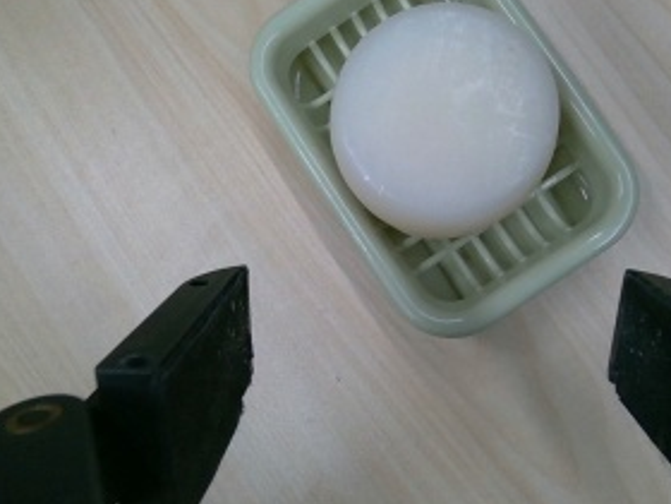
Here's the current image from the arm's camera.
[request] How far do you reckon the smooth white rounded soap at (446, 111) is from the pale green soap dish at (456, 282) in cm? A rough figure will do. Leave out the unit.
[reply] 6
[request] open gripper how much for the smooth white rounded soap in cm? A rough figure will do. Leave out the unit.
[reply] 6
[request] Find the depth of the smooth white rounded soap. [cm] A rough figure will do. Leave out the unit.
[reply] 14
